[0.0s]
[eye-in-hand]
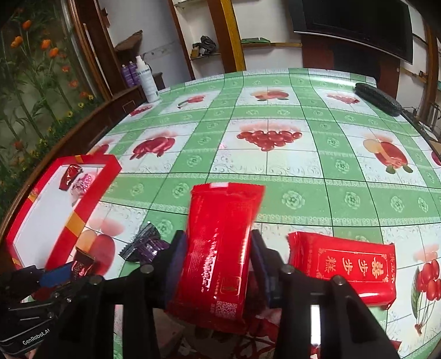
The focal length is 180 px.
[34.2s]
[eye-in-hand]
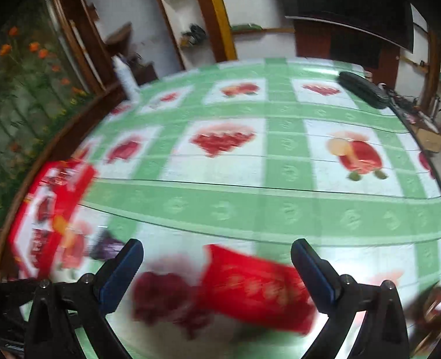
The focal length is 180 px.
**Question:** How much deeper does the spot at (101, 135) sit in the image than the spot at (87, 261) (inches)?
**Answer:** 9.1 inches

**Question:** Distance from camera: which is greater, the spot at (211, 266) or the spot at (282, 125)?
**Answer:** The spot at (282, 125)

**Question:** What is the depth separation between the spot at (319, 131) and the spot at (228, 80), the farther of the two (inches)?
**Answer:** 7.6 inches

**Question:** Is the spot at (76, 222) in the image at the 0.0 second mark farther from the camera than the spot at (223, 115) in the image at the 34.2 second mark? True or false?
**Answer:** False

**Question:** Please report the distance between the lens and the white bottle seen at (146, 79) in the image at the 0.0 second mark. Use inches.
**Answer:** 18.7 inches

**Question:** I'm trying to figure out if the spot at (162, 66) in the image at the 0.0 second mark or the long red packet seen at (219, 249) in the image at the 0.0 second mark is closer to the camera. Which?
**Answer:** The long red packet seen at (219, 249) in the image at the 0.0 second mark

